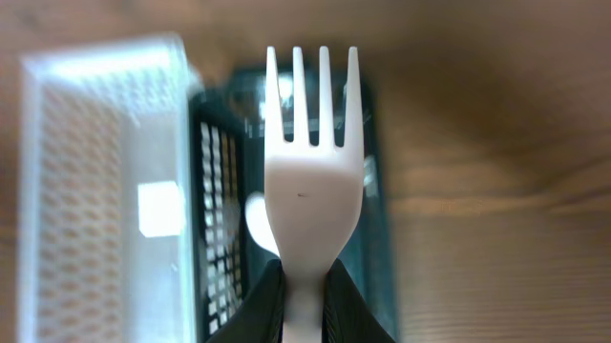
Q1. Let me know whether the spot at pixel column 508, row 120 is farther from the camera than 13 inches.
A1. No

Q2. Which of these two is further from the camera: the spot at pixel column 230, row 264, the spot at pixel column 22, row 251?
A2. The spot at pixel column 22, row 251

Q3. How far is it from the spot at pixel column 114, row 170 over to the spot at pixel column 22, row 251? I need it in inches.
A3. 5.1 inches

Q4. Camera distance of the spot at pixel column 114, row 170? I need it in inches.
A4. 12.3 inches

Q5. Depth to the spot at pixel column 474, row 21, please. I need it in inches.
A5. 10.8 inches

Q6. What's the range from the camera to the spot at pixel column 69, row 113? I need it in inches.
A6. 12.8 inches

